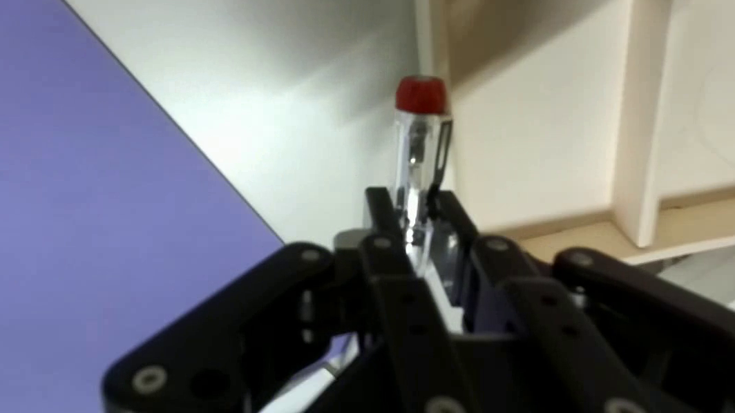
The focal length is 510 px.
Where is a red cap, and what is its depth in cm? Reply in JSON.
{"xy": [421, 97], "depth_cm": 15.8}
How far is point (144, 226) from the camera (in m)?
0.24
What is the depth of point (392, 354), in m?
0.08
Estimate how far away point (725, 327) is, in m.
0.10
